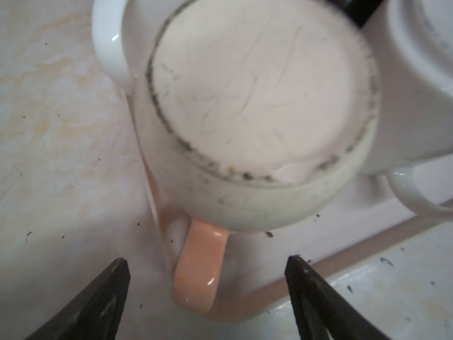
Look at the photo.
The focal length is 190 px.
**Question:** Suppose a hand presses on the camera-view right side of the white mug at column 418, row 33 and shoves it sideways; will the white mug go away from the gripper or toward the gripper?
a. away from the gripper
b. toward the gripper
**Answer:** b

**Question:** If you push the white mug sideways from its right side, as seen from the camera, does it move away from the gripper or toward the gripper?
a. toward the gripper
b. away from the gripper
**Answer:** a

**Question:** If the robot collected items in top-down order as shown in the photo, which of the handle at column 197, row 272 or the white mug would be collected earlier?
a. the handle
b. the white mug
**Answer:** b

